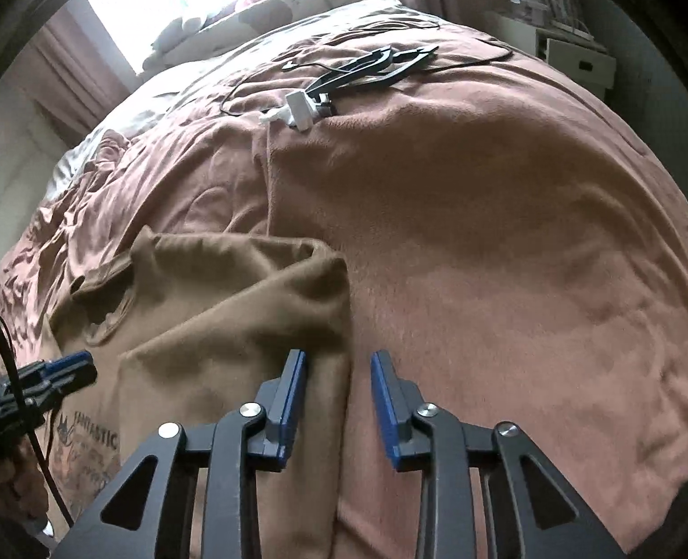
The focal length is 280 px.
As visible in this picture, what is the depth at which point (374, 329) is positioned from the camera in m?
0.14

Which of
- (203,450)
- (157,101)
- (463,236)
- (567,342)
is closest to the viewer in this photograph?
(203,450)

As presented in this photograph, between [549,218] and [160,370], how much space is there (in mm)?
266

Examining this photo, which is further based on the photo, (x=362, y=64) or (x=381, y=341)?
(x=362, y=64)

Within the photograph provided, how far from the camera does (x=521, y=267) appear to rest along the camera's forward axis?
134mm

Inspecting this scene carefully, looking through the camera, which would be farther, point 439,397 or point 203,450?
point 439,397

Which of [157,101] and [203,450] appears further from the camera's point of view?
[157,101]

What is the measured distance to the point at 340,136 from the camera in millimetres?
185

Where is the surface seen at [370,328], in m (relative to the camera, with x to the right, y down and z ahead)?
(0.013, 0.024, 0.142)

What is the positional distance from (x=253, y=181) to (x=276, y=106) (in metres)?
0.10

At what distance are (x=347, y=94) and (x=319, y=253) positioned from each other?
0.17 meters

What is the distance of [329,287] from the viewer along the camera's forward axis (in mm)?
144

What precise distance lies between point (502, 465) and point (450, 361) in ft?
0.25

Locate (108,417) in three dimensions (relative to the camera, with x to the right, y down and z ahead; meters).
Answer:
(-0.197, 0.113, 0.157)

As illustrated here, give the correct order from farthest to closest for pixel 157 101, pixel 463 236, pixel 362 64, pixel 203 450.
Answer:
pixel 157 101, pixel 362 64, pixel 463 236, pixel 203 450

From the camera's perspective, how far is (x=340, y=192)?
7.37 inches

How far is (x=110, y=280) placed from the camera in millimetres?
207

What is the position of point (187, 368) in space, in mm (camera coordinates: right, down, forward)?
(-96, 54, 152)

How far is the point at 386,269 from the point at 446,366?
2.44 inches

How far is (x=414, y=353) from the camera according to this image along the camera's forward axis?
13.1 centimetres

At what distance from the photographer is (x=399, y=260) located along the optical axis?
6.21 inches

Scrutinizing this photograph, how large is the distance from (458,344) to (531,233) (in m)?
0.08

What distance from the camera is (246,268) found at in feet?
0.59
